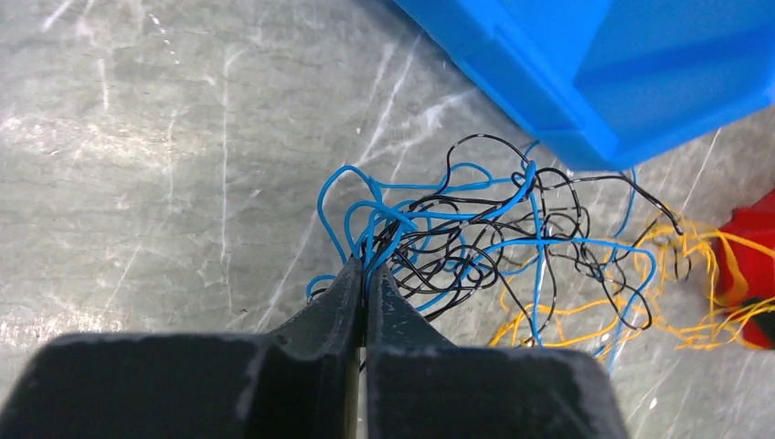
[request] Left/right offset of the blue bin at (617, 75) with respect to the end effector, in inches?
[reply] right by 5.8
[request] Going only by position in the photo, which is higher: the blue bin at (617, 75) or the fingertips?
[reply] the blue bin at (617, 75)
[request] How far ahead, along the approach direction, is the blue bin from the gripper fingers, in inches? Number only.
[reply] 5.6
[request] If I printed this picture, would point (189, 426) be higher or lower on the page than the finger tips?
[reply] lower
